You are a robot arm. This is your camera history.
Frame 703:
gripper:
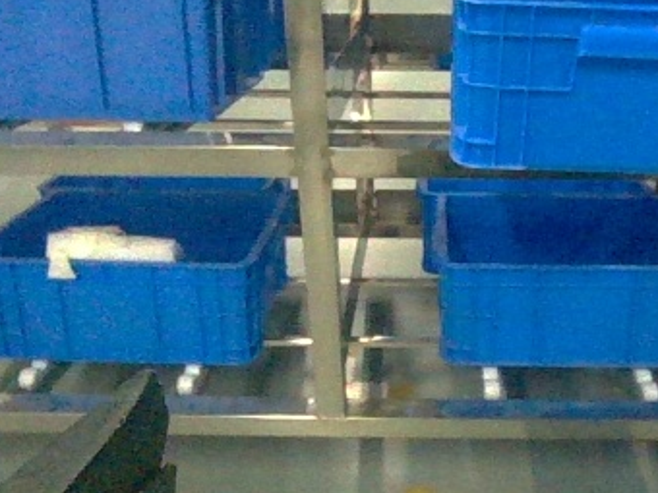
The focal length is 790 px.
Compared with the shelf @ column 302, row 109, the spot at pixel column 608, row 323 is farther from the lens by 26.0 centimetres.
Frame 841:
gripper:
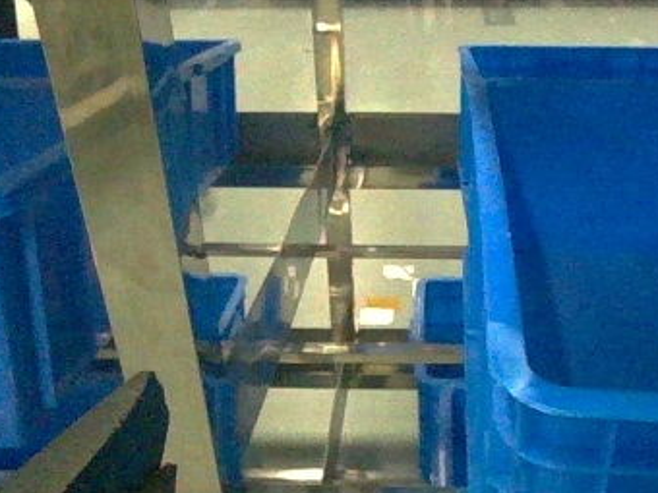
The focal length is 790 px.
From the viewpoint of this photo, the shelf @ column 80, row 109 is 30.7 centimetres away.
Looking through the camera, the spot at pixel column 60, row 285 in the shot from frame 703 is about 116.3 centimetres away.
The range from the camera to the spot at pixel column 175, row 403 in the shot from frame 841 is 39.2 centimetres.
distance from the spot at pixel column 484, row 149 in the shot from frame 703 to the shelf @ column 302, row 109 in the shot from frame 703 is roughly 21.3 centimetres
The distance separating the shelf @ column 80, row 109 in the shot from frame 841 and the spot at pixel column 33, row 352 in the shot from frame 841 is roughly 25.5 centimetres.
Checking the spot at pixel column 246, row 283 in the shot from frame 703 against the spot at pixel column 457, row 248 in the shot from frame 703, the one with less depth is the spot at pixel column 246, row 283 in the shot from frame 703.
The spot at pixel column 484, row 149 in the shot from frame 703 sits 73.2 centimetres from the camera.
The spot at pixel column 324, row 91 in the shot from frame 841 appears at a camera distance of 108.6 centimetres.
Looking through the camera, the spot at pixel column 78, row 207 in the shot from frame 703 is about 141.9 centimetres away.
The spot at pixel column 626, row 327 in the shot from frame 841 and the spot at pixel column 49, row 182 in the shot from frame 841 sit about 42.8 centimetres from each other.
